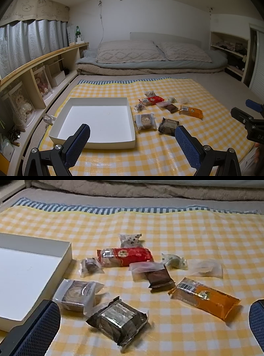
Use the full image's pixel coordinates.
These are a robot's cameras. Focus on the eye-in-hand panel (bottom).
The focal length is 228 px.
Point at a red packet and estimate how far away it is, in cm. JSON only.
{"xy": [126, 256], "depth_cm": 52.3}
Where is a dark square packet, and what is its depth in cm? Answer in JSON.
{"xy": [118, 321], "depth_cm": 34.6}
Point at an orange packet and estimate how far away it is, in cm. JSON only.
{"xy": [205, 298], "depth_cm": 38.9}
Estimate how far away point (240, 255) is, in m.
0.547
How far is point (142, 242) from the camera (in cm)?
61.5
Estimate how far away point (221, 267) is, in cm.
50.0
